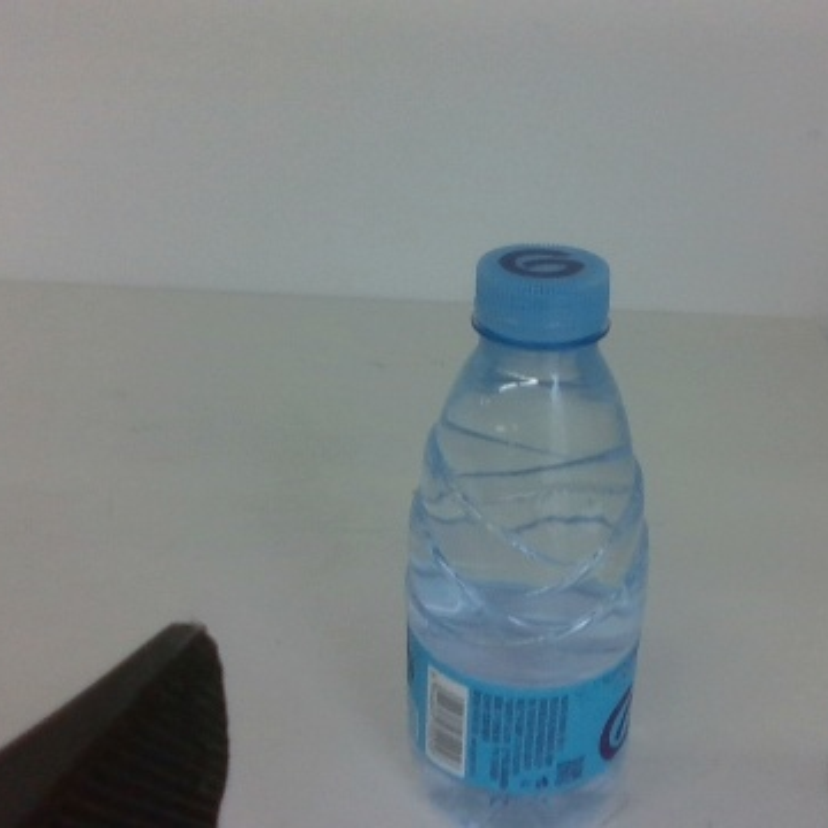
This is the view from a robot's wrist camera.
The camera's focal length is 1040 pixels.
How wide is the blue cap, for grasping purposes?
Just about 1.2 inches.
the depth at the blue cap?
Around 9.0 inches.
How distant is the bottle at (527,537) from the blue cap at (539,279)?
About 2.4 inches apart.
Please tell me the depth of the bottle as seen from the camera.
Somewhere near 9.5 inches.
